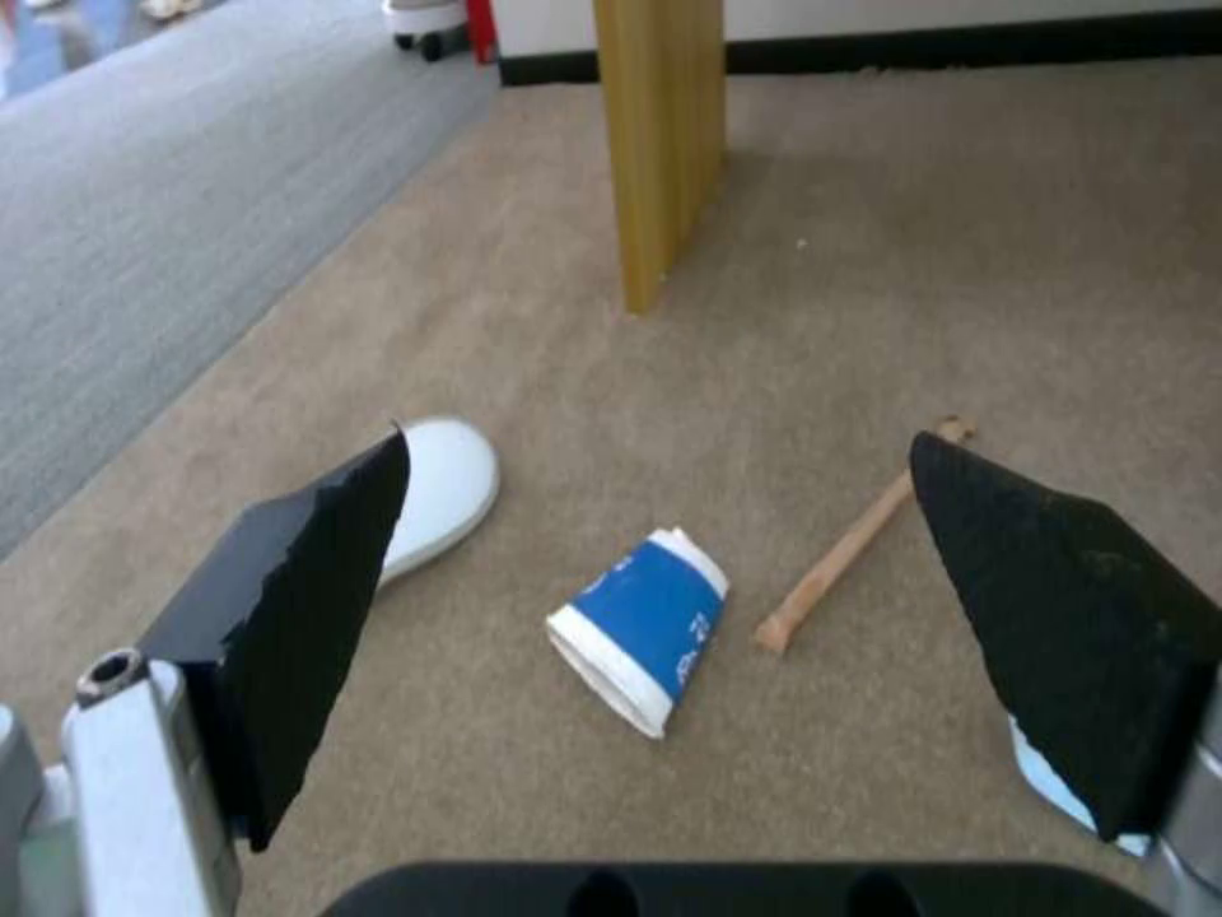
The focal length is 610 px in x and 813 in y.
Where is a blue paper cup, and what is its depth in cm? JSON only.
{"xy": [642, 625], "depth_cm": 44.4}
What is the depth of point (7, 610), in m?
0.605
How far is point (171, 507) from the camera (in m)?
0.658
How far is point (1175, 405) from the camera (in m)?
0.513
